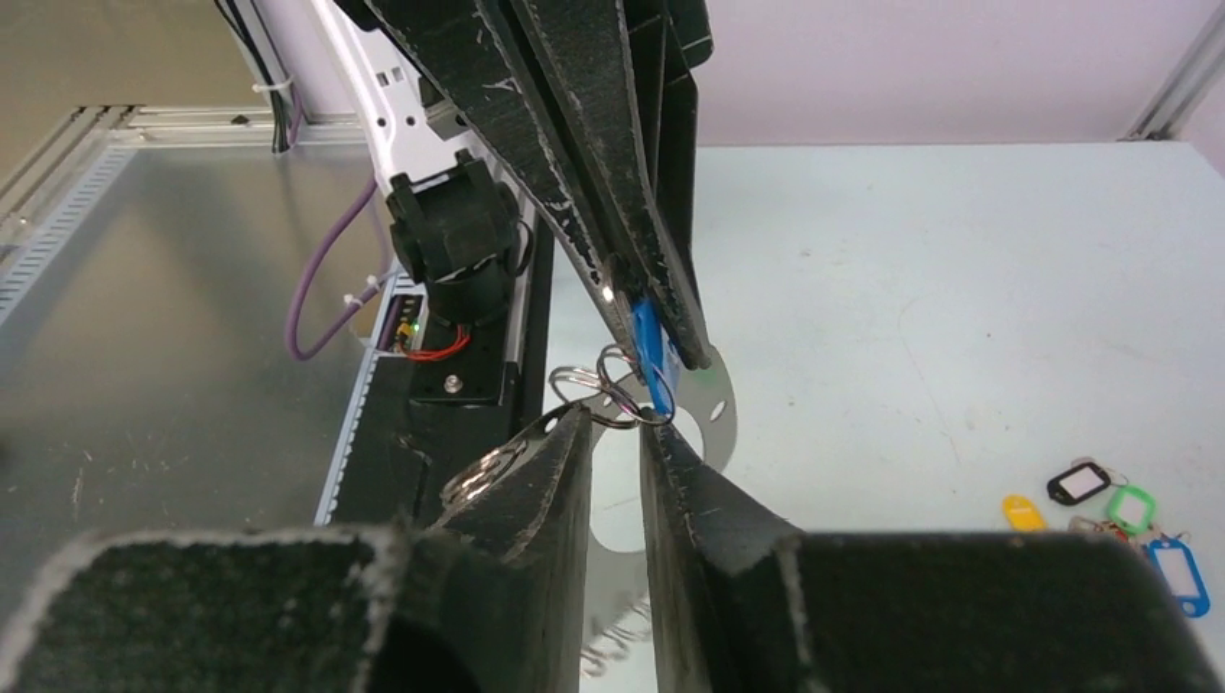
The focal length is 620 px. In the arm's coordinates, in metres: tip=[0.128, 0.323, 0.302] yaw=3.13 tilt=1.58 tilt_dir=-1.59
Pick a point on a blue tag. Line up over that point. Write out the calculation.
Blue tag: at (656, 352)
Going straight down, the gripper lands at: (615, 420)
Gap right in the image ≈ 0.008 m
Gap up in the image ≈ -0.003 m
Image right, in the arm's axes = (cos(yaw), sin(yaw)) = (cos(3.13), sin(3.13)) = (-1.000, 0.012)
Image up, in the arm's axes = (-sin(yaw), cos(yaw)) = (-0.012, -1.000)
Move = gap right × image right + gap up × image up = 0.008 × (-1.000, 0.012) + (-0.003) × (-0.012, -1.000) = (-0.008, 0.003) m
Target = tip + move = (0.128, 0.323) + (-0.008, 0.003) = (0.120, 0.326) m
Distance to move = √((-0.008)² + 0.003²) = 0.009 m
Lined up already (within 0.02 m)? 0.009 < 0.02, so yes
